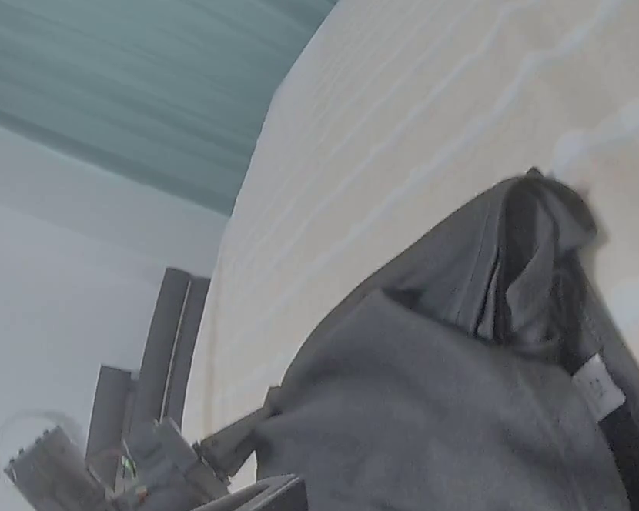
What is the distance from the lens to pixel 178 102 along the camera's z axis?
6.815 feet

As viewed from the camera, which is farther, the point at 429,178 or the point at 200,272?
the point at 200,272

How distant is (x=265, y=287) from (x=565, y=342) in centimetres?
46.7

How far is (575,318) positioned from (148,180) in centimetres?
279.9

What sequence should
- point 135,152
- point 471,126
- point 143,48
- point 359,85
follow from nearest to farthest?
point 471,126
point 359,85
point 143,48
point 135,152

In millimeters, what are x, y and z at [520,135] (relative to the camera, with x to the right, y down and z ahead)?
(100, -65, 185)

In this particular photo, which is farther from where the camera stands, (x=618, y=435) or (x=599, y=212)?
(x=599, y=212)

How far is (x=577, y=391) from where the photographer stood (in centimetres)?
10.3

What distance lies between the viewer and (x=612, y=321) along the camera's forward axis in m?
0.108

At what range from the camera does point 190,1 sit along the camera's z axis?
62.05 inches

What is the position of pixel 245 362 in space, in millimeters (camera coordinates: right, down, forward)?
(-103, 138, 545)

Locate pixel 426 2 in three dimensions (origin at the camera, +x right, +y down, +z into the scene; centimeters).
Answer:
(10.1, -29.0, 40.7)

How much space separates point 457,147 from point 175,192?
2.679 meters

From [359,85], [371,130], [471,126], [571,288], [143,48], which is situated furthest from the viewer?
[143,48]

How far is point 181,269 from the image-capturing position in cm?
253.9

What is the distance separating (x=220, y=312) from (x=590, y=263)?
2.524ft

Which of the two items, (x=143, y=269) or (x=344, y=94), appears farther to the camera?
(x=143, y=269)

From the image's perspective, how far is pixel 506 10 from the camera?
243 millimetres

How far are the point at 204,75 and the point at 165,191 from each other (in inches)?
38.94

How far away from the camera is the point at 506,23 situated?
0.237m

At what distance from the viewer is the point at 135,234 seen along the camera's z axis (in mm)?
2501

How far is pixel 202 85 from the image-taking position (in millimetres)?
1960

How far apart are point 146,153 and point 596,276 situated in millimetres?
2625
